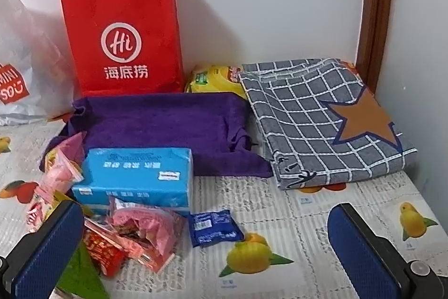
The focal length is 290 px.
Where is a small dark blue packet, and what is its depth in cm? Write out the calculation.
Location: (215, 227)
Opposite edges: (189, 231), (237, 224)
Size in pixels = sqrt((237 - 189)^2 + (231 - 224)^2) = 49 px
Physical size ≈ 5.9 cm
Distance = focal length * physical size / size in pixels = 290 * 5.9 / 49 = 34.9 cm
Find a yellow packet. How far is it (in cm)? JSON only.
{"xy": [214, 80], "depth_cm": 62.9}
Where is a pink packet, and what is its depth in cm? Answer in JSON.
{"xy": [147, 225], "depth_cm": 30.2}
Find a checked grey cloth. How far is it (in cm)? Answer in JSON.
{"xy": [323, 116], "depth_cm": 52.3}
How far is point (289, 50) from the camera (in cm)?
68.2
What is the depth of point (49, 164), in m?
0.363
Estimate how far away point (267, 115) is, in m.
0.484
